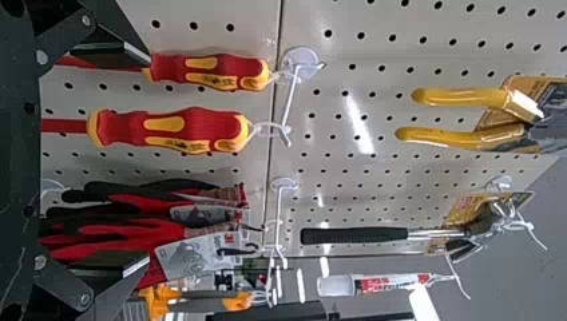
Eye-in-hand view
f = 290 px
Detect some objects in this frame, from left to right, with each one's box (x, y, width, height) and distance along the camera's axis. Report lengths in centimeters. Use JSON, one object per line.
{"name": "white pegboard hook", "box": [40, 178, 30, 21], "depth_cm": 34.4}
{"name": "orange handled tool", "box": [41, 107, 209, 47], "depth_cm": 18.2}
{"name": "red and yellow screwdriver", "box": [55, 54, 216, 37], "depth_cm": 22.8}
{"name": "orange handled tool", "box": [138, 285, 116, 35], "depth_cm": 41.8}
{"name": "white pegboard hook", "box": [277, 47, 49, 100], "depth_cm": 25.9}
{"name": "white glue tube", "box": [317, 273, 138, 24], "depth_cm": 47.7}

